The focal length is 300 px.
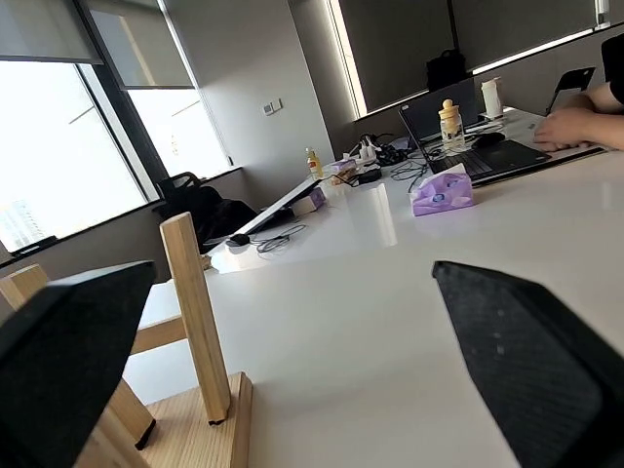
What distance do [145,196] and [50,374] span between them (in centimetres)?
223.9

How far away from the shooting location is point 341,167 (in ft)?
4.905

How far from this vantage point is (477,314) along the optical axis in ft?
0.237

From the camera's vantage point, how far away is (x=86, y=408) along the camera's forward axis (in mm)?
63

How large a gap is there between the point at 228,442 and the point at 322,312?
225mm

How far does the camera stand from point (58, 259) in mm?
1346

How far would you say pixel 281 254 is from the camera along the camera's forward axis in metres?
0.773

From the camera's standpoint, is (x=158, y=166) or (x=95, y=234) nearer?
(x=95, y=234)

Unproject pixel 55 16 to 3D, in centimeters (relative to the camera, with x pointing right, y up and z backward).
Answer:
(-137.3, 131.5, -159.3)

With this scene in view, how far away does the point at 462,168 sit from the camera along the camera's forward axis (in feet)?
2.089

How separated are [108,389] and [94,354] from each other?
1.1 centimetres

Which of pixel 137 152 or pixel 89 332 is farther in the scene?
pixel 137 152

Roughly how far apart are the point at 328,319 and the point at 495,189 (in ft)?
1.674

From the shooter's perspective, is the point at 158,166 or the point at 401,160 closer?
the point at 401,160

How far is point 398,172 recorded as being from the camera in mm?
1158

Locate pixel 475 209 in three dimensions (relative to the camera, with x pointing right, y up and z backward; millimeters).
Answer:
(354, 88, -605)

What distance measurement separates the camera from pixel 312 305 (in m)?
0.486

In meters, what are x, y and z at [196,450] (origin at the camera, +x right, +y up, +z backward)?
(-0.098, -0.184, -0.275)

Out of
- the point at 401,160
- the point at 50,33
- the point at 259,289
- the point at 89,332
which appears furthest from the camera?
the point at 50,33

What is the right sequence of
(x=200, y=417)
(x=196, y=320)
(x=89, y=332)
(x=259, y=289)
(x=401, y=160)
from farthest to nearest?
(x=401, y=160), (x=259, y=289), (x=200, y=417), (x=196, y=320), (x=89, y=332)

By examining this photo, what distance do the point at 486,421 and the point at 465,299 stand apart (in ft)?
0.739

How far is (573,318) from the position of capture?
2.12 inches

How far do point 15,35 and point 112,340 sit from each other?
7.293 ft
